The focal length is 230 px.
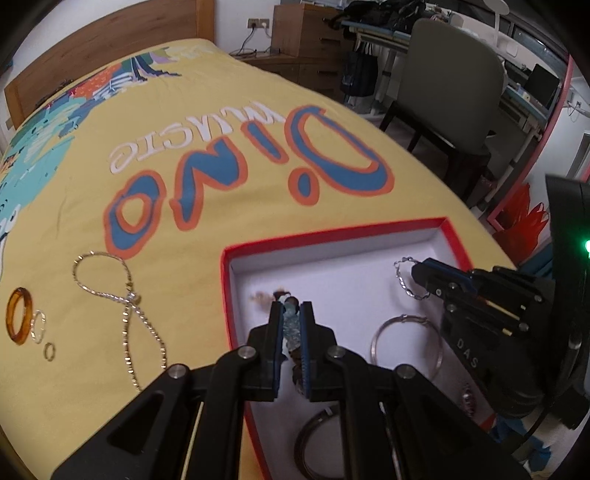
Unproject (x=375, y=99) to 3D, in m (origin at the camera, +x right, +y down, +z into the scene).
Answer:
(0.631, -1.133, 1.364)

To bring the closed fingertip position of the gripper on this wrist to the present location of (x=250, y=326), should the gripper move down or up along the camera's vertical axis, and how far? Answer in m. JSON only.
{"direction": "down", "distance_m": 0.022}

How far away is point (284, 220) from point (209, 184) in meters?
0.091

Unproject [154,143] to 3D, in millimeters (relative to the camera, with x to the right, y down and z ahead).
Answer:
(-207, -159, 268)

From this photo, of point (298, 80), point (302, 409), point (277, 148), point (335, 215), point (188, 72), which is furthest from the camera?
point (298, 80)

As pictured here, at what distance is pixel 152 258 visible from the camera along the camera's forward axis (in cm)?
17.6

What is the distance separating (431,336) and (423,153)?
5.027ft

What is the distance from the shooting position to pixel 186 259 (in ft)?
0.592

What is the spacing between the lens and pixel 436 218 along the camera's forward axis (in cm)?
18.0

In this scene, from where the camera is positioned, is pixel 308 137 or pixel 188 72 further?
pixel 188 72

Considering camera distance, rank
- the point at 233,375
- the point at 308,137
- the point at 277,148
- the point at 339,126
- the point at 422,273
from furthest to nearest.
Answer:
the point at 339,126, the point at 308,137, the point at 277,148, the point at 422,273, the point at 233,375

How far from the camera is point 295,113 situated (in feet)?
1.091

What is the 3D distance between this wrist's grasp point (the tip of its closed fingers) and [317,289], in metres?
0.051

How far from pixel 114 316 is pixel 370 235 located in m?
0.228

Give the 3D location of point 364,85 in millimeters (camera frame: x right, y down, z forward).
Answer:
(492, -1108, 1192)

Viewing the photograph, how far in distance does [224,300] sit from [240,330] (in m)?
0.030

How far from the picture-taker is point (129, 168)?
233 mm

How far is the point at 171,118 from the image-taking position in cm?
32.1

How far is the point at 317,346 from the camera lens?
8.1 centimetres

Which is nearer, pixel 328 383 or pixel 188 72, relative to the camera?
pixel 328 383

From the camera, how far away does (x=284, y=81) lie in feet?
1.607

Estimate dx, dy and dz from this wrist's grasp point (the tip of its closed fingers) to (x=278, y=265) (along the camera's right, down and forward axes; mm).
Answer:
(-11, -22, 46)

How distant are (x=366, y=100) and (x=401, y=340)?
1782 mm

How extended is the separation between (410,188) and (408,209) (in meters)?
0.046

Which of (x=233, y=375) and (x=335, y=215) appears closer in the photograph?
(x=233, y=375)

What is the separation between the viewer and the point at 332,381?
6.5 cm

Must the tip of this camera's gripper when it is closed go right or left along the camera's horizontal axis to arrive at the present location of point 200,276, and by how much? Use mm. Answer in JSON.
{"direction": "left", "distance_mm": 75}
